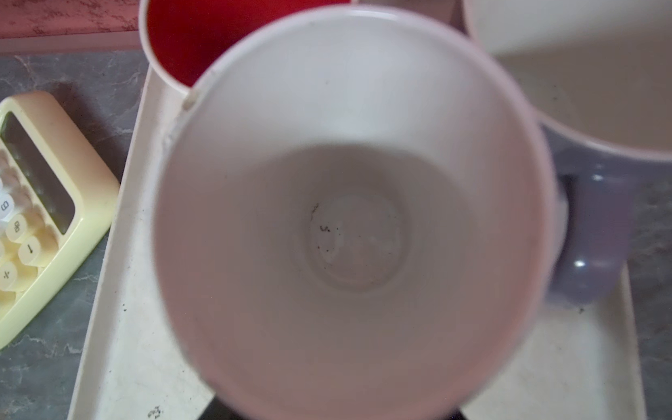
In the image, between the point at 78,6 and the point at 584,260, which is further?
the point at 78,6

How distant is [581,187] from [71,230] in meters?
0.24

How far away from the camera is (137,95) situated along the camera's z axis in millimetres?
198

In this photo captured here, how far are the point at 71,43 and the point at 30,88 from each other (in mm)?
50

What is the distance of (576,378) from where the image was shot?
13.3 cm

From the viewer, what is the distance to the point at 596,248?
76 millimetres

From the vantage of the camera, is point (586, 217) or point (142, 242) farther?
point (142, 242)

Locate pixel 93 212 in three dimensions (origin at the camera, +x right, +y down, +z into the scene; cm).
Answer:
(-14.8, 0.1, 16.0)

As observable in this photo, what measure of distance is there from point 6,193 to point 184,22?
17.6cm

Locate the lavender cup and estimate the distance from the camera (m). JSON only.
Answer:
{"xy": [589, 235], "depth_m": 0.076}

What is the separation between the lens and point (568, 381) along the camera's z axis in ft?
0.44

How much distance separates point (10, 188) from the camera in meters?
0.17

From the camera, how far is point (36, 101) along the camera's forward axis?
18.1 cm

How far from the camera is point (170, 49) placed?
0.333ft

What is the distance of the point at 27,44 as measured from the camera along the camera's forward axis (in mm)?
231

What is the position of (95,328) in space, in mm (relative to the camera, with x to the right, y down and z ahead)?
(-141, 65, 157)

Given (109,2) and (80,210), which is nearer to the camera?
(80,210)

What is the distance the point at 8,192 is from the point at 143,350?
0.13m
